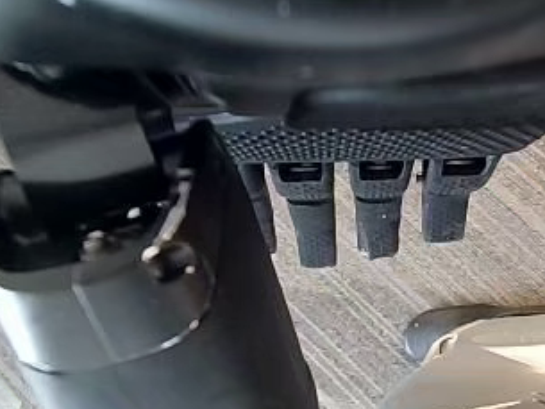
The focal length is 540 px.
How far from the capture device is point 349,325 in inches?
24.51

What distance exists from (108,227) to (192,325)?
1.5cm

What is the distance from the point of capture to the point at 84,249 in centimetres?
6.3

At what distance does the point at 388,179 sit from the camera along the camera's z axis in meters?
0.149

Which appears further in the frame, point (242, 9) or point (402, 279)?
point (402, 279)

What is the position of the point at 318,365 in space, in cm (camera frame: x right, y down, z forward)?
(5.5, 19.5, 63.3)

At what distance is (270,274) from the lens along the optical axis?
75 mm

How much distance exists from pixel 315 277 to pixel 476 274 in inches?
7.31

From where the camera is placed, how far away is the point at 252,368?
6.7 centimetres

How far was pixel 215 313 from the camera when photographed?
63 mm

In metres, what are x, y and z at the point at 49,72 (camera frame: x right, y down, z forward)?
(-0.023, -0.013, 0.062)

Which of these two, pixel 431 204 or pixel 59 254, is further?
pixel 431 204

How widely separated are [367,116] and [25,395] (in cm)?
78.8

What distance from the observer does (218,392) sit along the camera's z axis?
65mm

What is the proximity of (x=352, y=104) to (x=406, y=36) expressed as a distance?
12 millimetres

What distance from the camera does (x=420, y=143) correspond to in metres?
0.087

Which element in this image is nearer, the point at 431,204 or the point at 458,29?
the point at 458,29

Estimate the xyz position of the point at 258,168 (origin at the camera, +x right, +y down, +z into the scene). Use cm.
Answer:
(-0.3, -0.7, 11.3)

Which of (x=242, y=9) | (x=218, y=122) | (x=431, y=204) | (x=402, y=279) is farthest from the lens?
(x=402, y=279)

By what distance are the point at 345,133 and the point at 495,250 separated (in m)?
0.550

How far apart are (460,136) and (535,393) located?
11.0 centimetres

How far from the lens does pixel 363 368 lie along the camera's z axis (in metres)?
0.613

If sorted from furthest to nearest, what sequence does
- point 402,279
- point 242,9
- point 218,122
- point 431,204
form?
1. point 402,279
2. point 431,204
3. point 218,122
4. point 242,9
